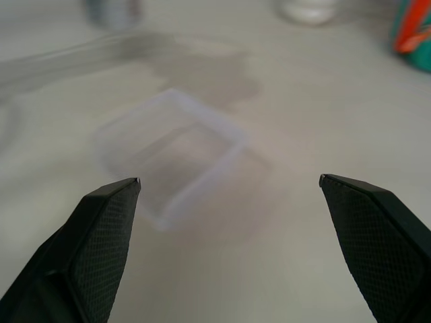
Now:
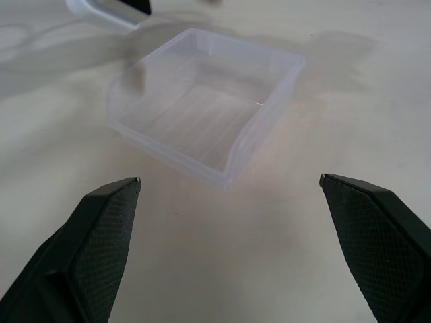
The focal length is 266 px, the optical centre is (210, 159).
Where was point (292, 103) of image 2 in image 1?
[246, 162]
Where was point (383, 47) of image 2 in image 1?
[342, 121]
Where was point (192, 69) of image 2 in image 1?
[175, 114]
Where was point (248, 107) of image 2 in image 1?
[210, 158]
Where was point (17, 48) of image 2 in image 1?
[37, 65]
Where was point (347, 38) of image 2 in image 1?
[315, 106]
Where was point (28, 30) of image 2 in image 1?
[50, 48]
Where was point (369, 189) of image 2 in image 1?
on the gripper
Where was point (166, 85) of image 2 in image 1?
[150, 125]
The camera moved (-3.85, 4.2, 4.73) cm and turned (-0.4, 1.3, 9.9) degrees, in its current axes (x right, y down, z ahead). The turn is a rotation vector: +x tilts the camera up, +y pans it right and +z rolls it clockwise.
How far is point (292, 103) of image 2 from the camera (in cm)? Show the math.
In image 1: (246, 162)
Lens distortion: small
Corrected for the turn = (246, 162) rotated by (0.4, -1.3, -9.9) degrees = (240, 154)
Shift in x = 240 - 292 = -52 px
Pixels from centre = 240 - 210 = 30 px
Depth = (focal length * move right - pixels from centre * move ahead) / shift = (266 * (-3.85) - 30 * 4.73) / (-52) = (-1024.1 - 141.9) / (-52) = -1166 / (-52) = 22.4 cm
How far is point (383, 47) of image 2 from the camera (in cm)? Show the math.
In image 1: (342, 121)
Lens distortion: small
Corrected for the turn = (342, 121) rotated by (0.4, -1.3, -9.9) degrees = (326, 98)
Shift in x = 326 - 383 = -57 px
Pixels from centre = 326 - 210 = 116 px
Depth = (focal length * move right - pixels from centre * move ahead) / shift = (266 * (-3.85) - 116 * 4.73) / (-57) = (-1024.1 - 548.68) / (-57) = -1572.78 / (-57) = 27.6 cm
